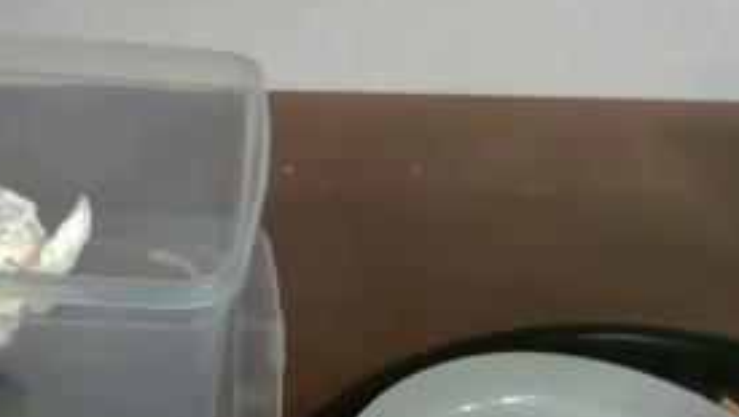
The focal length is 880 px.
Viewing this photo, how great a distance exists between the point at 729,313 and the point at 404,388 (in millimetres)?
208

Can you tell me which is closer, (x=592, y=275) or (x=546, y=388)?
(x=546, y=388)

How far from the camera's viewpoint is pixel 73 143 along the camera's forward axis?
1.363ft

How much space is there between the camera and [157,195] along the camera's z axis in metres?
0.432

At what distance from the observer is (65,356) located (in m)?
0.247

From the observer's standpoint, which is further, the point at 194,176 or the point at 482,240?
the point at 482,240

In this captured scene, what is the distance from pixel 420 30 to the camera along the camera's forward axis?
0.629 metres

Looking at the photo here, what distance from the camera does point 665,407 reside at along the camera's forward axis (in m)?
0.359

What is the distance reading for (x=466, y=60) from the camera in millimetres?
647

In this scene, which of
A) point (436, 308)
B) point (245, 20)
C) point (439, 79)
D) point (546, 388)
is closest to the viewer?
point (546, 388)

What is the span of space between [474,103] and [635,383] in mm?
322

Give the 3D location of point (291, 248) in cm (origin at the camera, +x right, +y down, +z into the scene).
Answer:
(-4.1, 2.1, 45.4)

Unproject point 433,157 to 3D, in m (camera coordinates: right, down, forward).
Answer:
(0.040, -0.033, 0.566)

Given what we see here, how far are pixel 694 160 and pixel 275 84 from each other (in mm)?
293

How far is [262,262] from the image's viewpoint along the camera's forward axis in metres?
0.425

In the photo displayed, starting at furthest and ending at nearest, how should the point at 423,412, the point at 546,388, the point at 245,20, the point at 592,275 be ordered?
the point at 245,20 > the point at 592,275 > the point at 546,388 > the point at 423,412

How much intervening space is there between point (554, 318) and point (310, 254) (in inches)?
4.94

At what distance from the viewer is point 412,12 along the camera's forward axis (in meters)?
0.621

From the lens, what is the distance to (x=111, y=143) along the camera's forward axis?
1.366ft

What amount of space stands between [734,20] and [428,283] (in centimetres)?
38.7

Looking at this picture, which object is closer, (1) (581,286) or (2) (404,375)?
(2) (404,375)

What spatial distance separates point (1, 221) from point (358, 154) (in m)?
0.253

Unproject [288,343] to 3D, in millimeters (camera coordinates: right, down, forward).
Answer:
(-36, 60, 386)
